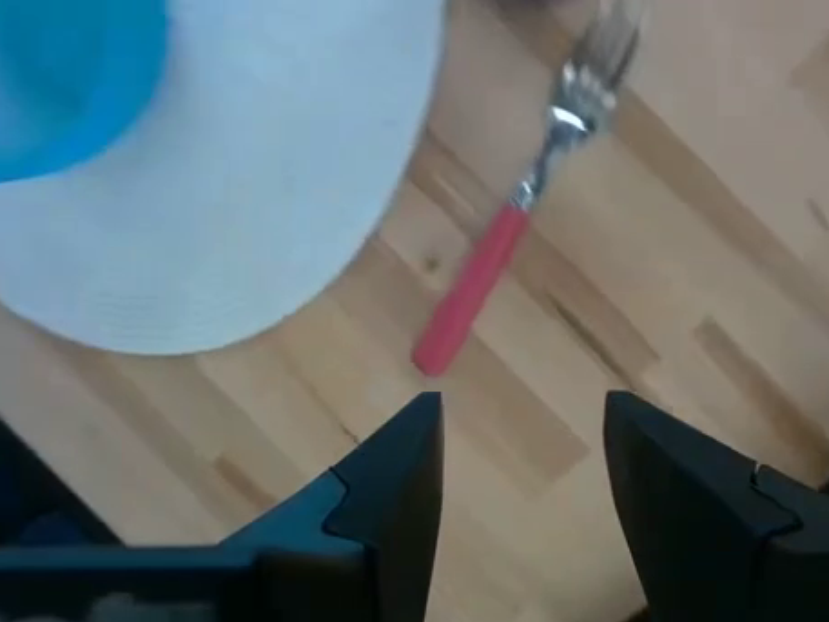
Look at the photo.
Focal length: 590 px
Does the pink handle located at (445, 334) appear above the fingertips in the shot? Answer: yes
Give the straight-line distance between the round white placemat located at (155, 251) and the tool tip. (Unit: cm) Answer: 29
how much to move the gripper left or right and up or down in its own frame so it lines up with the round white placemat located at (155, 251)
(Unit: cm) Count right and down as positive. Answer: [-19, 2]
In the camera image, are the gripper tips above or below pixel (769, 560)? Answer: above
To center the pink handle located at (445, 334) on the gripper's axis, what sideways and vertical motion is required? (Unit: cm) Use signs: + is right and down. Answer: [-3, 5]
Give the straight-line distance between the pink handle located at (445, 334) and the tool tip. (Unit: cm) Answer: 19
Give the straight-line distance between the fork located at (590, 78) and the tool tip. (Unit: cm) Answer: 20
